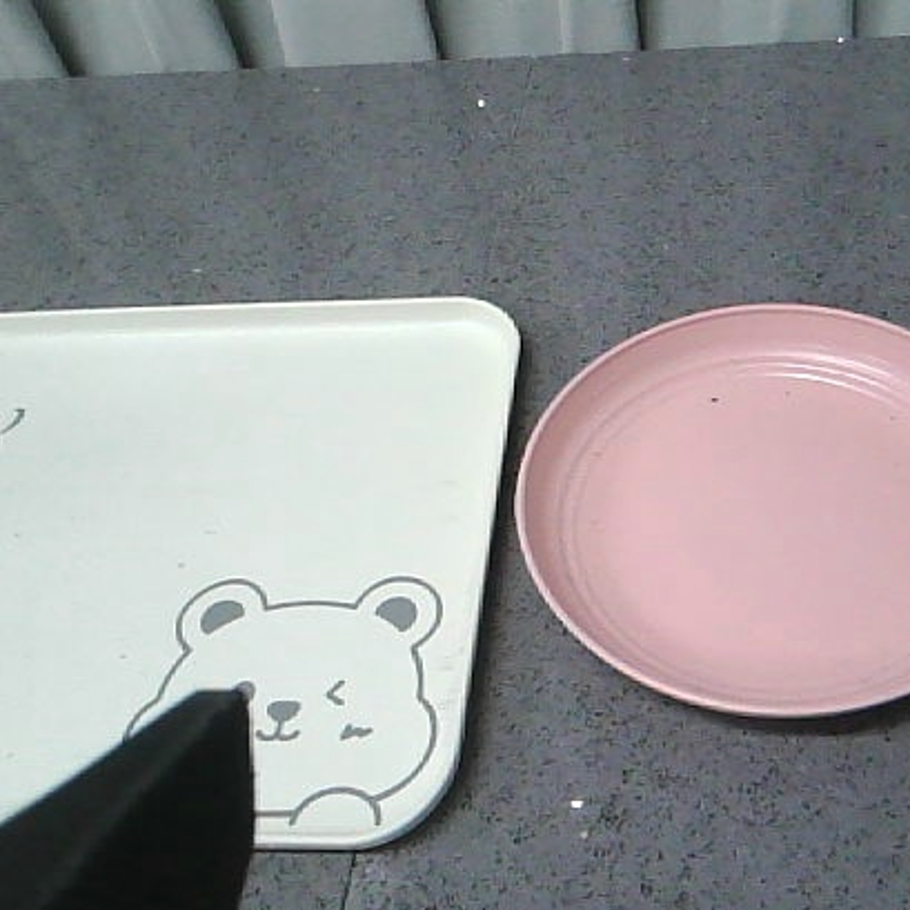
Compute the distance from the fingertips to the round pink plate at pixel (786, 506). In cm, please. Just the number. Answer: 33.4
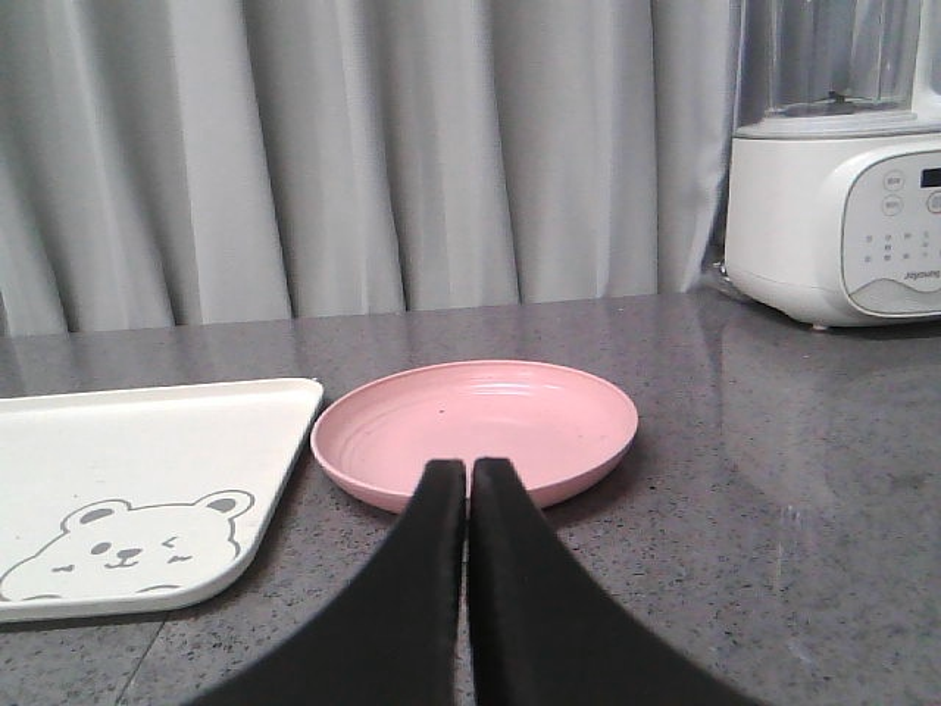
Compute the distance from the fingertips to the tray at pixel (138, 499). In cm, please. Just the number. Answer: 37.4
